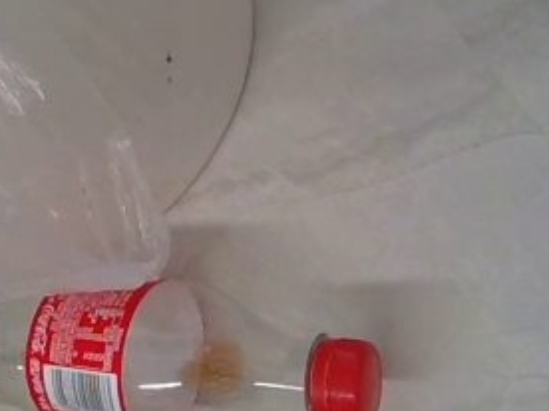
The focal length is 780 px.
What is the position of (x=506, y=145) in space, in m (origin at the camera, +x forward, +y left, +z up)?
(0.307, -0.087, 0.023)

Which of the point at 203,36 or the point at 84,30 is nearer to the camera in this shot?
the point at 84,30

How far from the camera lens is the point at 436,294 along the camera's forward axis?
0.997 ft

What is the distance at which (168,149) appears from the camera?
12.79 inches

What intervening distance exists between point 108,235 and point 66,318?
88mm

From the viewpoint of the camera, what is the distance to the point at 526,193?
11.82 inches

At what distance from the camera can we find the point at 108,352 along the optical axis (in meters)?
0.280

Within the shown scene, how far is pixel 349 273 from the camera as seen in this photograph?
0.319 meters

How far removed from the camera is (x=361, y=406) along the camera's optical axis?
26.6 centimetres

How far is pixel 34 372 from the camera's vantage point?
29.2cm

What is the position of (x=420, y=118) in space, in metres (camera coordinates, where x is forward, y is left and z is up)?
(0.323, -0.058, 0.036)

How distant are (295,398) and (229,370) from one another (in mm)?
30

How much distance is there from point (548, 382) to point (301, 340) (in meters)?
0.091

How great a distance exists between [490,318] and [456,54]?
0.106m

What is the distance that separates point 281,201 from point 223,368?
74mm

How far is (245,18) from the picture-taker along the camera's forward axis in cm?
34.6

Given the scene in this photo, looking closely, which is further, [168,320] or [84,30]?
[168,320]

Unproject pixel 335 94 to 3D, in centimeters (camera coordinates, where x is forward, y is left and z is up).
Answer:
(34.0, -2.5, 4.8)

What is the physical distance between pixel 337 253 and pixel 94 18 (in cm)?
13.8

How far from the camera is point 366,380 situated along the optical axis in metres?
0.269

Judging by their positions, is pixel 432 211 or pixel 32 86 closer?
pixel 32 86

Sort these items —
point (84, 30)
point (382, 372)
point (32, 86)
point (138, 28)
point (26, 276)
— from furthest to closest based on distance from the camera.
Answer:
1. point (382, 372)
2. point (138, 28)
3. point (84, 30)
4. point (26, 276)
5. point (32, 86)

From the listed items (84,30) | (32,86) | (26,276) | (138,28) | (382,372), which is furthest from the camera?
(382,372)
